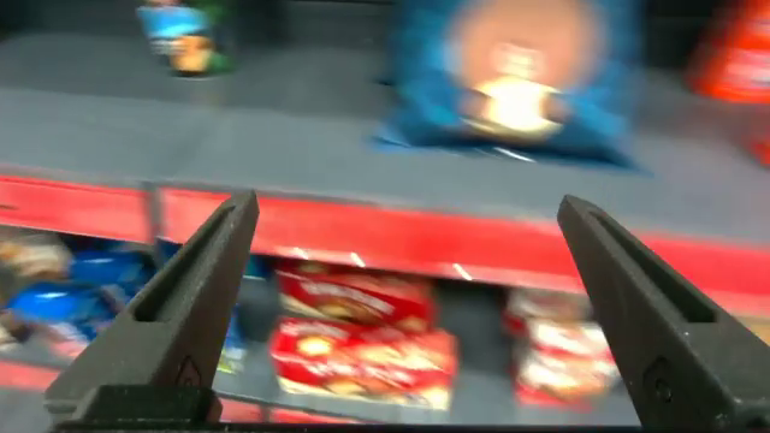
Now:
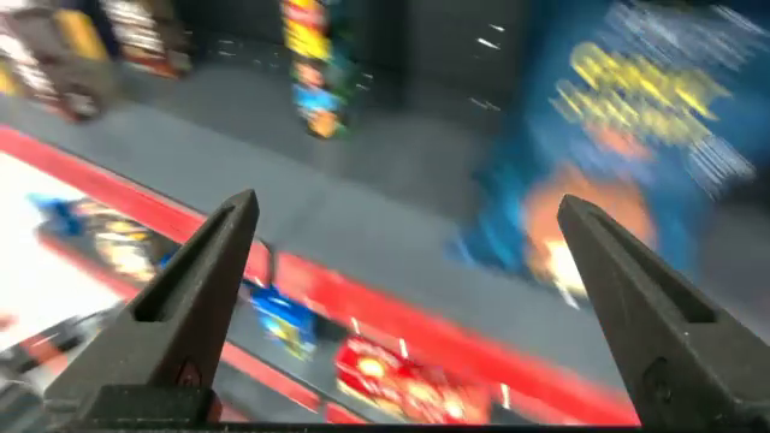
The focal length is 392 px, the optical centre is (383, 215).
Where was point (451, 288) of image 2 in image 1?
[390, 175]
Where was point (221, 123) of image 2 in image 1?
[53, 80]
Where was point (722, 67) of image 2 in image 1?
out of view
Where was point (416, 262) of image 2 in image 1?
[342, 160]
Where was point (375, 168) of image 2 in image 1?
[268, 92]
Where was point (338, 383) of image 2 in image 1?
[280, 381]
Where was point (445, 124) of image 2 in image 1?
[336, 48]
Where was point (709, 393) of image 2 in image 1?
on the gripper
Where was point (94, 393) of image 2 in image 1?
on the gripper
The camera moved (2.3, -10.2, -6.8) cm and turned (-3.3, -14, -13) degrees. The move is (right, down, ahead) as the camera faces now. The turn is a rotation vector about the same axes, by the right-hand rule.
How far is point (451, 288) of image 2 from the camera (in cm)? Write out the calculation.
In image 1: (390, 175)
Lens distortion: small
Without the rotation = (390, 175) rotated by (3.3, 14, 13) degrees = (500, 164)
Disparity in y = 164 − 288 = -124 px
Pixels from centre = 164 − 215 = -51 px
Depth = (focal length × move down − pixels from centre × move ahead) / disparity = (392 × (-10.2) − (-51) × (-6.8)) / (-124) = (-3998.4 − 346.8) / (-124) = -4345.2 / (-124) = 35.0 cm
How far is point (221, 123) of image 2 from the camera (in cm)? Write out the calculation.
In image 1: (53, 80)
Lens distortion: small
Without the rotation = (53, 80) rotated by (3.3, 14, 13) degrees = (219, 23)
Disparity in y = 23 − 123 = -100 px
Pixels from centre = 23 − 215 = -192 px
Depth = (focal length × move down − pixels from centre × move ahead) / disparity = (392 × (-10.2) − (-192) × (-6.8)) / (-100) = (-3998.4 − 1305.6) / (-100) = -5304 / (-100) = 53.0 cm
